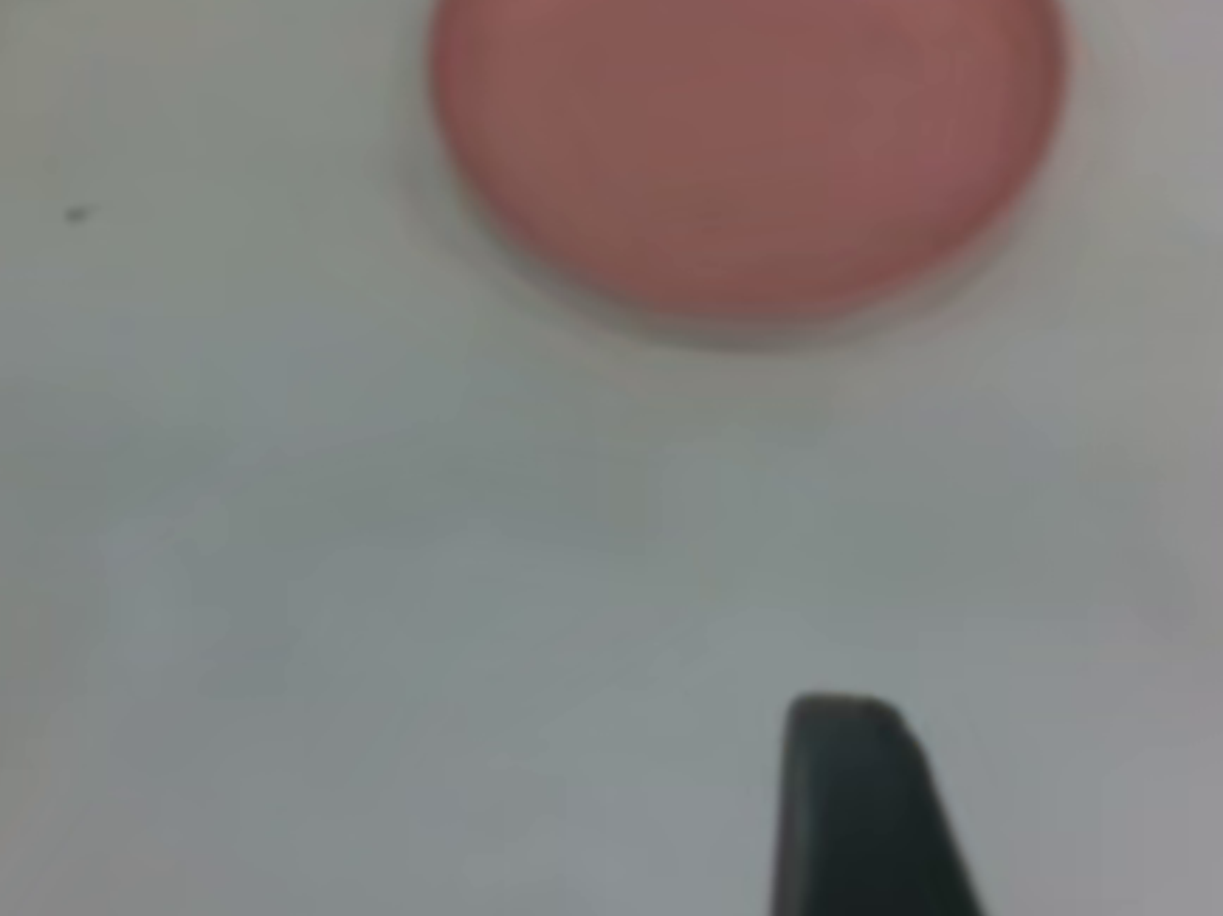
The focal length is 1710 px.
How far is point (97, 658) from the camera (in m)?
0.49
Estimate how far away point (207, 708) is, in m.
0.48
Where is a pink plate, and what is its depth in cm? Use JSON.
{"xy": [745, 54], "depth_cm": 56.5}
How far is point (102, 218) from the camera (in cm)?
56.7
